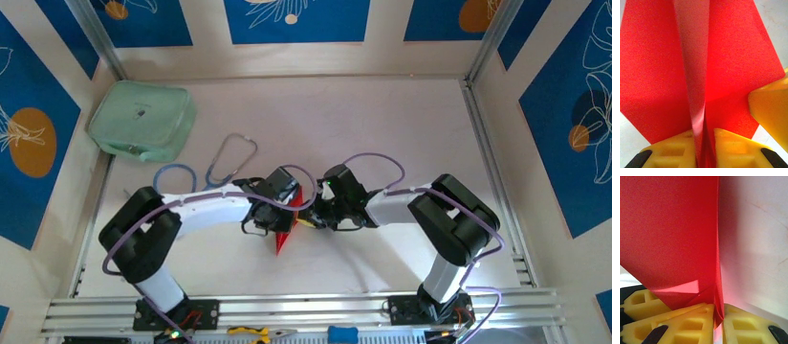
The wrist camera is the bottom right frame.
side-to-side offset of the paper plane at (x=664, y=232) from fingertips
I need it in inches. 1.2 inches left or so.
